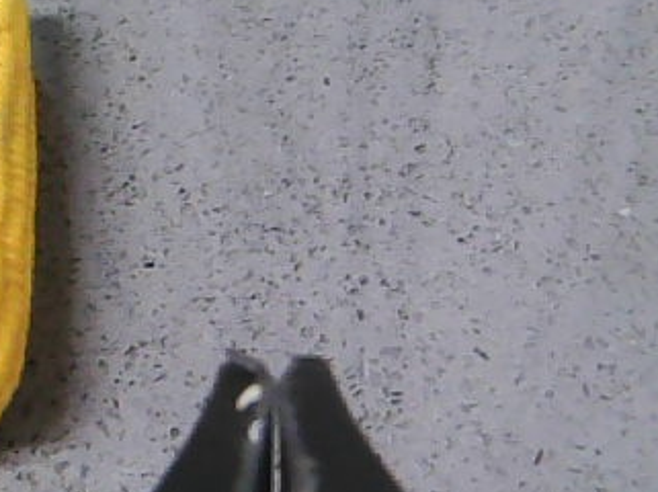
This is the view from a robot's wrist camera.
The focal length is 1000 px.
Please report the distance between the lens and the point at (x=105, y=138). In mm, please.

Roughly 302 mm.

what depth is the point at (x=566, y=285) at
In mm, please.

Roughly 272 mm.

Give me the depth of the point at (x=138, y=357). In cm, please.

Roughly 25.6 cm.

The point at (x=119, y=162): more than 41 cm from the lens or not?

No.

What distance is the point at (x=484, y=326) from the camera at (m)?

Roughly 0.263 m.

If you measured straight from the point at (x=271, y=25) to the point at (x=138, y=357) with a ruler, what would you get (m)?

Roughly 0.133 m.

